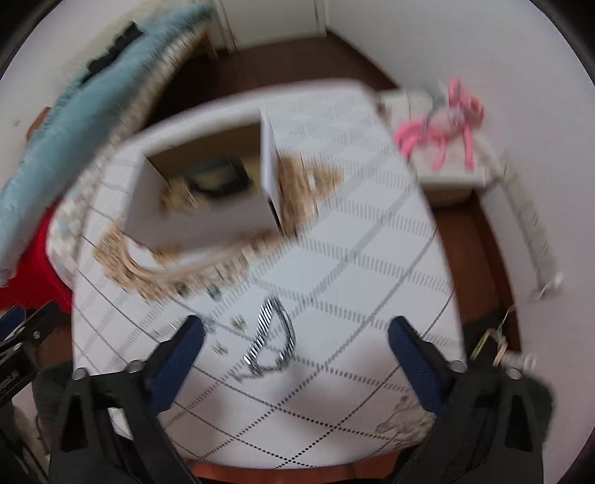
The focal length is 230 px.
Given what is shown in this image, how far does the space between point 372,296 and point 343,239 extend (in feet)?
0.22

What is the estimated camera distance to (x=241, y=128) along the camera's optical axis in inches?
9.41

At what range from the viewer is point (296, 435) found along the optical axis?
17.8cm

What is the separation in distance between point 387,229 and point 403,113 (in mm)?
655

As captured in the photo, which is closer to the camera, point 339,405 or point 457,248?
point 339,405

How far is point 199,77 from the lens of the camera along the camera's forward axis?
1.28m

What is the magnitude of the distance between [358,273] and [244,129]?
0.685ft

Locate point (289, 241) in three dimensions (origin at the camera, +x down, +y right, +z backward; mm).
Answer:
(-12, -6, -248)

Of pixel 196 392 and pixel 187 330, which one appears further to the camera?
pixel 196 392

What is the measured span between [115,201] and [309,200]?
13.64 inches

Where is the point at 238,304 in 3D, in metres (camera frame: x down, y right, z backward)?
(0.054, -0.060, -0.231)

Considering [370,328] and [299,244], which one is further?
[299,244]

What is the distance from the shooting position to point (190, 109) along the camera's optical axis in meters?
1.10

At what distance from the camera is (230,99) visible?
1.08 metres

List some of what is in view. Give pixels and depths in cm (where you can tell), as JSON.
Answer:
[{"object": "shiny metal necklace", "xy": [269, 344]}, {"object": "matt woven tablecloth", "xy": [372, 260], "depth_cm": 23.0}, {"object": "white cardboard box", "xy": [200, 220], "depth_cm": 20.7}]

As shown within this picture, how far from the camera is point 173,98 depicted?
1206 mm

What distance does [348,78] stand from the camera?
104.9cm

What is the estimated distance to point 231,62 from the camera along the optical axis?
1309mm
